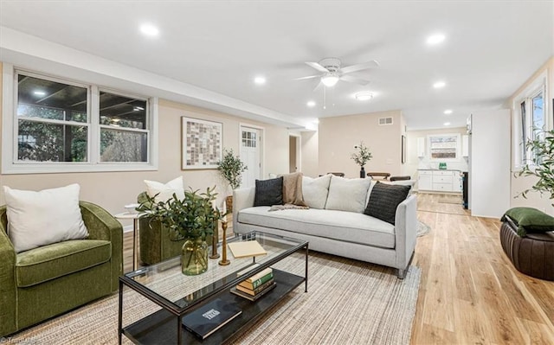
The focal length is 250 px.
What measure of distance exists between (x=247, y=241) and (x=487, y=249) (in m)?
3.23

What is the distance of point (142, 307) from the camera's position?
1984 millimetres

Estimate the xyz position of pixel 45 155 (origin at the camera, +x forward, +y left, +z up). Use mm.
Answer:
(3475, 3156, 236)

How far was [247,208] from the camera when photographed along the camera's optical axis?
3.68 m

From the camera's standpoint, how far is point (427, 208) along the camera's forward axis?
625 cm

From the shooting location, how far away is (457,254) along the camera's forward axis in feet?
10.4

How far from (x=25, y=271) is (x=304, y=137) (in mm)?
8778

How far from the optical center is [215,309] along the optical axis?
174 centimetres

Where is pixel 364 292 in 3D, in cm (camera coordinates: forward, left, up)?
(223, -77, -105)

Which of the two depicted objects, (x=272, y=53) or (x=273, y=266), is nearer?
(x=273, y=266)

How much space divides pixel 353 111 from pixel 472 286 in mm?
5266

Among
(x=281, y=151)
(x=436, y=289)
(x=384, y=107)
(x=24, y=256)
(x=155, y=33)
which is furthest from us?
(x=281, y=151)

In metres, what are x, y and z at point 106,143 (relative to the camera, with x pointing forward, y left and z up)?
(4.08, 2.72, 0.47)

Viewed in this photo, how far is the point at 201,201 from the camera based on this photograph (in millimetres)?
1675

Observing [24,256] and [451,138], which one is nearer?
[24,256]

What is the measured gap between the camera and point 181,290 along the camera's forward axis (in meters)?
1.45

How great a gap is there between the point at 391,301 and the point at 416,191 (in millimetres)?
8393

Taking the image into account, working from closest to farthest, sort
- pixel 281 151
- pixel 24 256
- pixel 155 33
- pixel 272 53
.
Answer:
pixel 24 256 < pixel 155 33 < pixel 272 53 < pixel 281 151

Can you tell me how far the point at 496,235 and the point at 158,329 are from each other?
15.6ft

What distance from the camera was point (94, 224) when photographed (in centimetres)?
224

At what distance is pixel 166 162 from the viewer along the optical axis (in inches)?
191

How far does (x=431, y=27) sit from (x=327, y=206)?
90.1 inches
